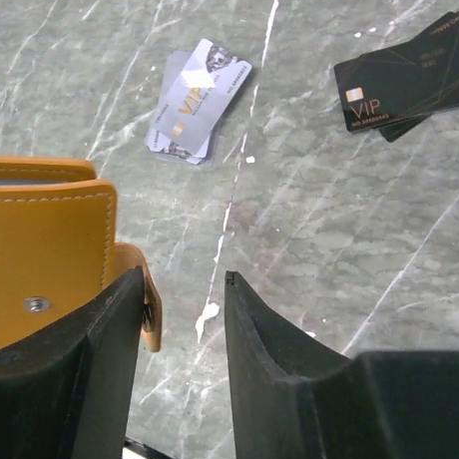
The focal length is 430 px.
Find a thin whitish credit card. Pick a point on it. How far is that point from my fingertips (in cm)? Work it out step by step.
Where the fingertips would meet: at (181, 278), depth ≈ 14.9 cm
Thin whitish credit card: at (195, 101), depth ≈ 36.2 cm
Forward = object depth - fingertip depth = 36.2 - 14.9 = 21.3 cm
Right of the fingertips ≈ 0.3 cm
Down from the fingertips ≈ -12.1 cm
Total distance = √(forward² + right² + down²) = √(21.3² + 0.3² + (-12.1)²) = 24.5 cm
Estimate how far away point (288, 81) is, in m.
0.34
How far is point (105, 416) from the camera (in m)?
0.09
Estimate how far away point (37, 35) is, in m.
0.45
